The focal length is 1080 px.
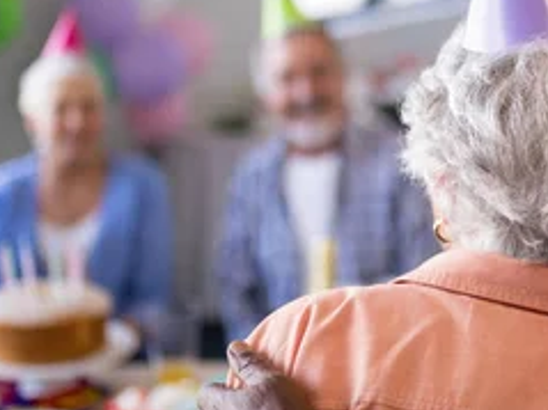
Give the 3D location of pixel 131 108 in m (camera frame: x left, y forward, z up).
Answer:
(0.55, 4.31, 0.38)

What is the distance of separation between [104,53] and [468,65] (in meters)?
3.29

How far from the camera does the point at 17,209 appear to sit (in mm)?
2762

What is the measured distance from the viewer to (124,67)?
4.07 meters

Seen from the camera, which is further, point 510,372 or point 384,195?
point 384,195

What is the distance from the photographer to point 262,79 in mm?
2967

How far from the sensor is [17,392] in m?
1.99

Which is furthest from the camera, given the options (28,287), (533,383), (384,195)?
(384,195)

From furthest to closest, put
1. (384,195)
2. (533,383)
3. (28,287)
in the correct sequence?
(384,195) > (28,287) > (533,383)

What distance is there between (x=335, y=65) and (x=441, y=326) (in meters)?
2.00

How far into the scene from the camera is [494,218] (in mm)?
906

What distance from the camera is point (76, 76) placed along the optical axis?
8.94 feet

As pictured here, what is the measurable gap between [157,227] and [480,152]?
2018 mm

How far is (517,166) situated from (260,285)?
201cm

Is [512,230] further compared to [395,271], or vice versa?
[395,271]

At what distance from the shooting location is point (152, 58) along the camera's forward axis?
161 inches

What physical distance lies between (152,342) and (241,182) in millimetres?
943

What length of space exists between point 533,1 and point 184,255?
3896 mm

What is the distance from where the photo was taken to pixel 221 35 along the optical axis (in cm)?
522

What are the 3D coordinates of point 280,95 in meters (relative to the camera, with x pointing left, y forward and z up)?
(-0.02, 2.82, 0.29)

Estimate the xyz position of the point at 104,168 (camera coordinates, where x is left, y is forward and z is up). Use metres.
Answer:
(0.43, 2.87, 0.10)

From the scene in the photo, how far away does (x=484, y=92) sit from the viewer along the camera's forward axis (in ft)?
2.85

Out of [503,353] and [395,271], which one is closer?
[503,353]
